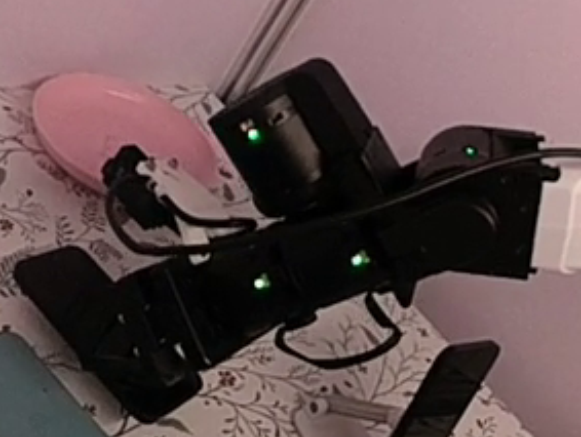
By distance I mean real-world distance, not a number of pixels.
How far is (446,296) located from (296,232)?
1.584 feet

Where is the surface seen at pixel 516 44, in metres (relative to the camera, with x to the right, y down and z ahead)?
(0.238, -0.191, 0.710)

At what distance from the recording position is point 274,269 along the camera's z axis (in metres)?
0.373

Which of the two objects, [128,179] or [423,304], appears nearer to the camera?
[128,179]

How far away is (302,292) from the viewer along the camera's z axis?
370 millimetres

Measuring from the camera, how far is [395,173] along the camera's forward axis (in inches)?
14.28

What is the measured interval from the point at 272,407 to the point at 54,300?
191 mm

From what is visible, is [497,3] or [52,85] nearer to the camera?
[52,85]

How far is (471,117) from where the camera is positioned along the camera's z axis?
75.2 centimetres

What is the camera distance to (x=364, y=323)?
0.687 metres

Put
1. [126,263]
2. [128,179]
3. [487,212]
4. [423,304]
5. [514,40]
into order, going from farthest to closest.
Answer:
[423,304], [514,40], [126,263], [128,179], [487,212]

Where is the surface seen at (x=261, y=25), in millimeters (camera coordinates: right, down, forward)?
(-38, -248, 879)

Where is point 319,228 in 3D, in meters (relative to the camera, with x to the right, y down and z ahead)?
(0.014, 0.005, 0.353)

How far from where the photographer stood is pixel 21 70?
67.4cm

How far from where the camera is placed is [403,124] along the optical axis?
31.66 inches

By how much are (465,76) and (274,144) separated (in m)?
0.474

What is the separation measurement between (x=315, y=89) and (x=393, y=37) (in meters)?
0.498

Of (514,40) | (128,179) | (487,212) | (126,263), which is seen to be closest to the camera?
(487,212)

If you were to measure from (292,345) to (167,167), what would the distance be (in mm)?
242

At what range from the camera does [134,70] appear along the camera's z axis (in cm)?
79.5

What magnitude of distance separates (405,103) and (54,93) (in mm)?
390

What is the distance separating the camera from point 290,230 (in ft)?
1.175

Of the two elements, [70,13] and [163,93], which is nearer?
[70,13]
